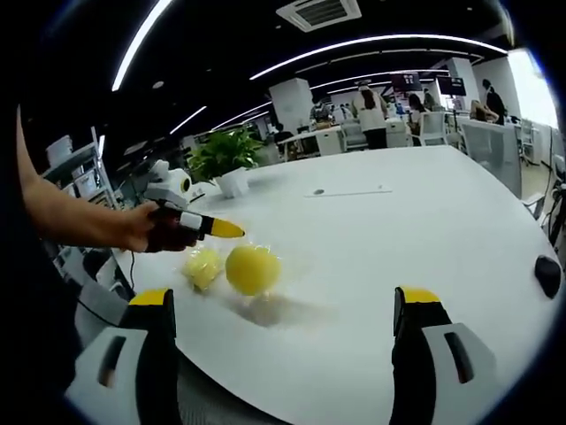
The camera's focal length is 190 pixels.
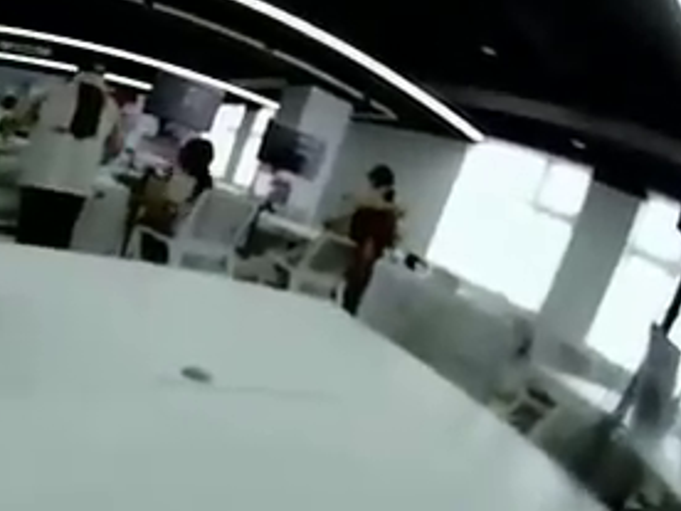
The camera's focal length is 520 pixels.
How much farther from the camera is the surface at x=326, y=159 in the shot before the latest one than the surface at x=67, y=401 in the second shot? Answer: 23.8 inches
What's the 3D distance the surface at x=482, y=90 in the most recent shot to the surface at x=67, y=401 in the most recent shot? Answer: approximately 194.5 inches
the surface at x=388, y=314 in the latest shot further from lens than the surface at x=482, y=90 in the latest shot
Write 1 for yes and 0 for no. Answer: 0
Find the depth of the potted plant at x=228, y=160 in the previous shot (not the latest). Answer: approximately 31.6 inches
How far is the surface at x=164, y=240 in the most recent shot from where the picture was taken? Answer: approximately 106.1 inches
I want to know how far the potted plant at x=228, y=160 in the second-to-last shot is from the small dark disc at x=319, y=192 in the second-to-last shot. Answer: approximately 17.4 inches
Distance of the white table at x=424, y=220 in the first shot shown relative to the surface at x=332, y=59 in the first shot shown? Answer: approximately 206.7 inches
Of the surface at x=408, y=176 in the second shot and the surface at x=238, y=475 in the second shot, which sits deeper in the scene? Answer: the surface at x=408, y=176 in the second shot
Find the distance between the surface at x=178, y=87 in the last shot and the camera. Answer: approximately 126.0 inches
